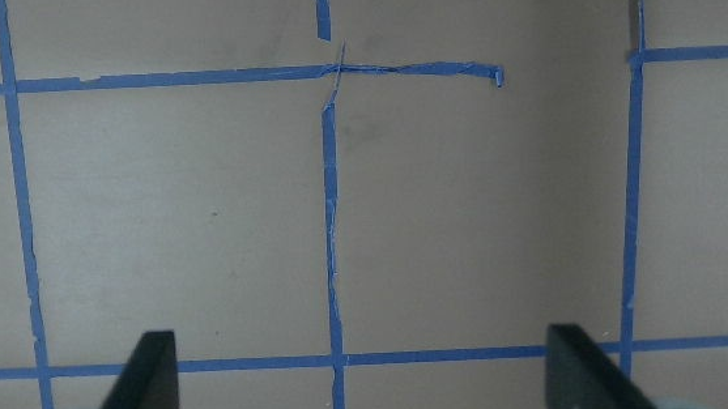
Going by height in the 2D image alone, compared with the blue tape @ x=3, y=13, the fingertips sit lower.
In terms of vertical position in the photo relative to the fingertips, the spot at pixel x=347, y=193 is further up.
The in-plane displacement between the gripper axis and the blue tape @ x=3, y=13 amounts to 250 millimeters left and 109 millimeters up.
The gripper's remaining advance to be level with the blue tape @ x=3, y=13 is 311 millimeters.
